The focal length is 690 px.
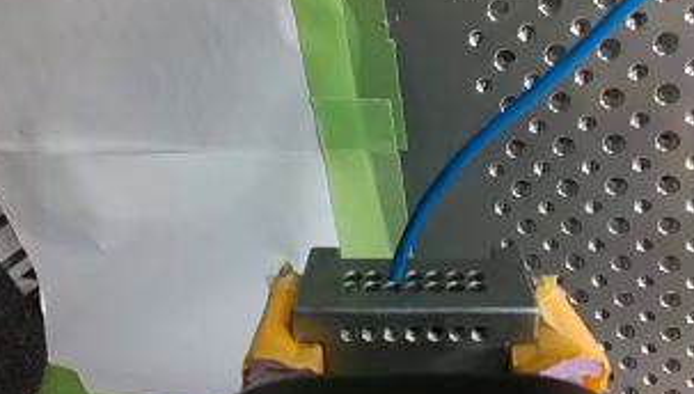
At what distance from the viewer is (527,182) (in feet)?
0.985

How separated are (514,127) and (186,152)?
0.178m

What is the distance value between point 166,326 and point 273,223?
0.137 metres

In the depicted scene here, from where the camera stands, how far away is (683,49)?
0.815ft

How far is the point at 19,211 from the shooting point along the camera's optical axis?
0.480 metres

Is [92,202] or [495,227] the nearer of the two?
[495,227]

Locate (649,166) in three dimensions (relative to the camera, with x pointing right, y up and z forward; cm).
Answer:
(12.5, 1.3, 27.6)

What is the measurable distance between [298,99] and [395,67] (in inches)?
2.05

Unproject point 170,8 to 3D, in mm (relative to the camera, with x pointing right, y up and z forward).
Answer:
(-81, 87, 329)

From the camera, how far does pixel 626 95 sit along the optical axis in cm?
26.5

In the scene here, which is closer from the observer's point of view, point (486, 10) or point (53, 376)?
point (486, 10)

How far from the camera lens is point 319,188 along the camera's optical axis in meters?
0.345

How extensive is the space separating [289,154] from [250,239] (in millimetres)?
65

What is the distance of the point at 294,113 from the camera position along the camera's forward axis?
12.92 inches

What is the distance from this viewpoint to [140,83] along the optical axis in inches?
14.39

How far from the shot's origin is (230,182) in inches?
14.56

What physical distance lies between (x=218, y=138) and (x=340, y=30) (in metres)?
0.098

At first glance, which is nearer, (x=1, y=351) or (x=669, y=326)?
(x=669, y=326)

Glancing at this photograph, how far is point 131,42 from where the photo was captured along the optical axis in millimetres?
353

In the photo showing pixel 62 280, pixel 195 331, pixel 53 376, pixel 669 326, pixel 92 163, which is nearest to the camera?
pixel 669 326

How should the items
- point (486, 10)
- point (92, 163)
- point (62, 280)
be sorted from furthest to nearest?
point (62, 280), point (92, 163), point (486, 10)

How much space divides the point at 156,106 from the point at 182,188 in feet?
0.160

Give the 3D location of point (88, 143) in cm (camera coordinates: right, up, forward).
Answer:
(-14.7, 3.1, 41.0)
